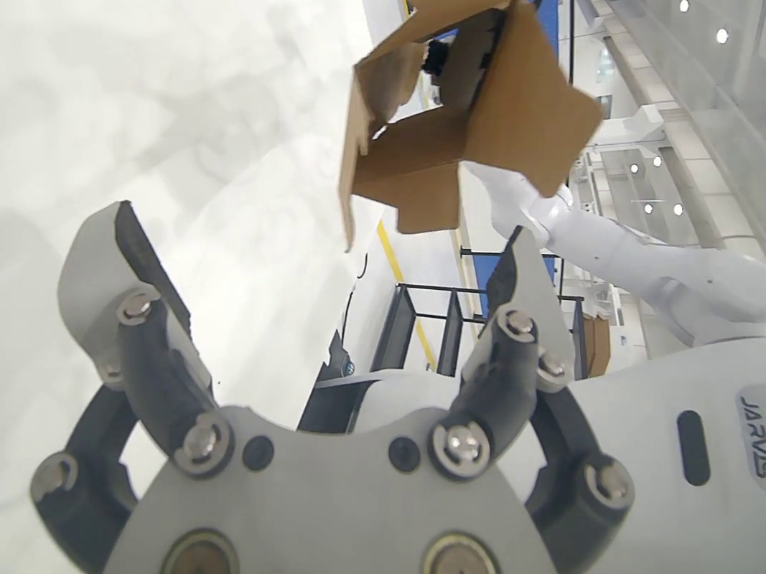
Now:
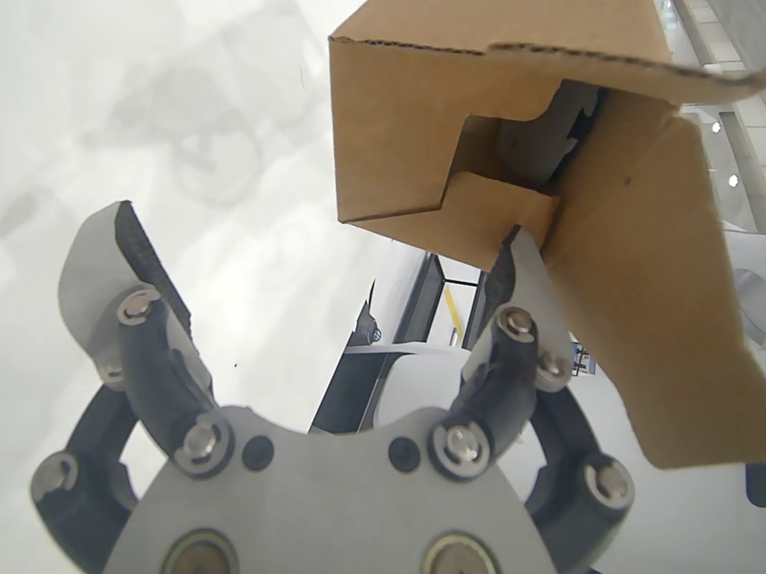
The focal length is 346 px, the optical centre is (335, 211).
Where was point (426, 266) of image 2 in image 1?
[397, 302]
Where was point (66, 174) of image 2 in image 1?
[81, 203]
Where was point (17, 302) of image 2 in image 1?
[34, 314]
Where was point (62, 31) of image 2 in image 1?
[83, 85]
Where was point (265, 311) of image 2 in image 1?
[246, 332]
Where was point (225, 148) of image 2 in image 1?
[213, 183]
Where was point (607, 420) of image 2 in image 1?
hidden
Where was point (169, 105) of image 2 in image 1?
[167, 146]
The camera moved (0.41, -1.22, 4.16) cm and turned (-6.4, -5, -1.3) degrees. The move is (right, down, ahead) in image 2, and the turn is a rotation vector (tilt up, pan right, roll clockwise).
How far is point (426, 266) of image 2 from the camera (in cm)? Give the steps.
Same point in image 1: (397, 302)
Lens distortion: small
With the camera's turn undone = (397, 302) rotated by (6.4, 5, 1.3) degrees = (425, 265)
Parallax in x = 425 − 426 = -1 px, too small to triangulate
Depth ≈ 227.5 cm
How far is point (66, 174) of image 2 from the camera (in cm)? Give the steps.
Same point in image 1: (81, 203)
Lens distortion: too large to triangulate
Depth ≈ 17.6 cm
